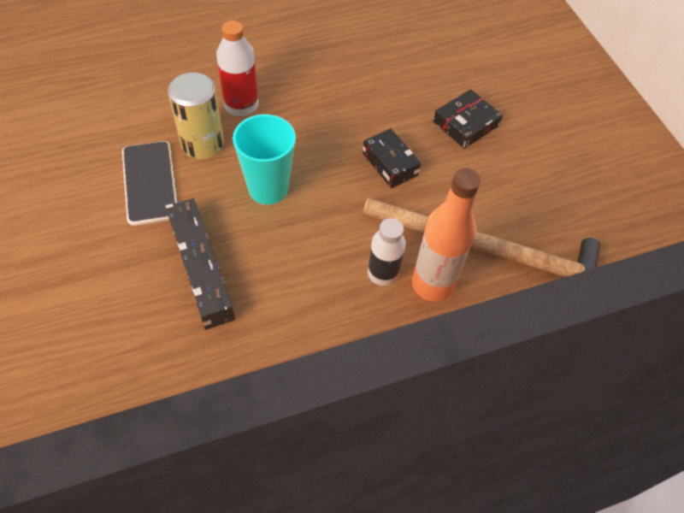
[request] So how far is the box at [200, 264] from the spot at [319, 45] (m)?
[reply] 0.505 metres
[request] Less than 2.3 metres between the lens and the cup at [264, 145]? True or false?
[reply] True
[request] Find out if the hammer at [498, 244] is farther than 1.7 metres from the camera
True or false?
[reply] False
[request] Identify the one closer to the camera: the bottle at [237, 71] or the spot at [453, 9].
[reply] The bottle at [237, 71]
[request] Which has more distance from the camera: the spot at [239, 435] or the spot at [181, 117]?
[reply] The spot at [181, 117]
[request] When you look at this photo, can you tell me which of the two, the box at [200, 264] or the spot at [319, 45], is positioned farther away from the camera that took it?
[reply] The spot at [319, 45]
[request] Find out if the spot at [156, 105] is farther than 2 metres from the camera
True or false?
[reply] False
